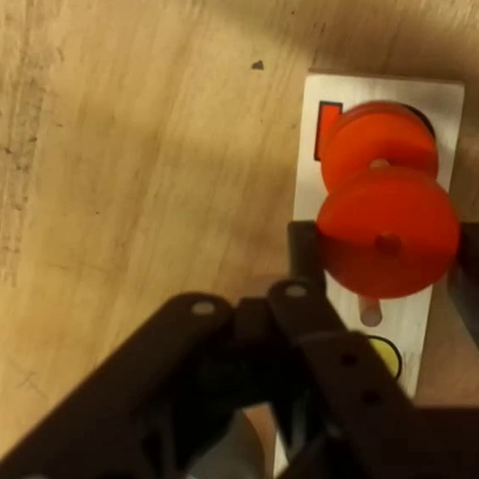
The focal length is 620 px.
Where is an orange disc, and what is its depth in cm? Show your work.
Location: (387, 219)
Edge pixels: (380, 168), (398, 297)
Size in the image = sqrt((398 - 380)^2 + (297 - 168)^2) = 130 px
Physical size ≈ 3.5 cm
Distance = focal length * physical size / size in the image = 620 * 3.5 / 130 = 16.7 cm
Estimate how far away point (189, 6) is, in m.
0.217
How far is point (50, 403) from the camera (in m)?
0.276
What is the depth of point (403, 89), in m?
0.218
